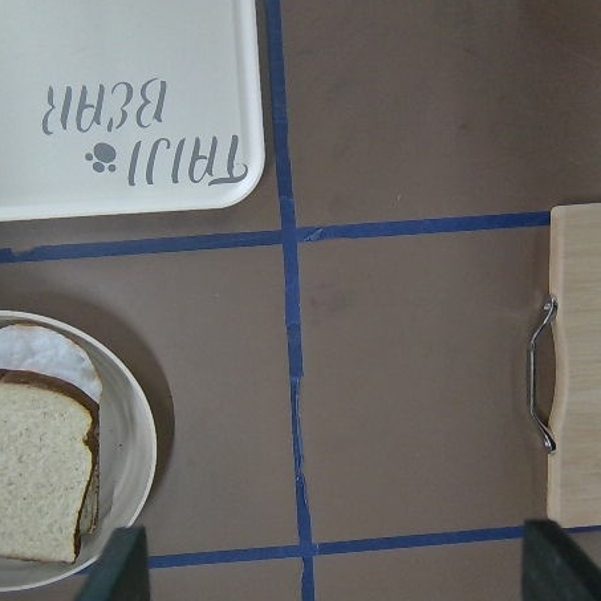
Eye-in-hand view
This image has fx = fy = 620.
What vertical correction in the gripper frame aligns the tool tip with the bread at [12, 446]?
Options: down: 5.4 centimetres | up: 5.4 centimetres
down: 5.4 centimetres
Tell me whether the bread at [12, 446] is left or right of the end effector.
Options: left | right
left
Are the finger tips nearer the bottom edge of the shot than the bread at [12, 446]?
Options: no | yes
yes
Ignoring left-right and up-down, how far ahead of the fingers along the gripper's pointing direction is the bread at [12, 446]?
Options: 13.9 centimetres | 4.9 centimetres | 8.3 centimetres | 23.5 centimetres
23.5 centimetres
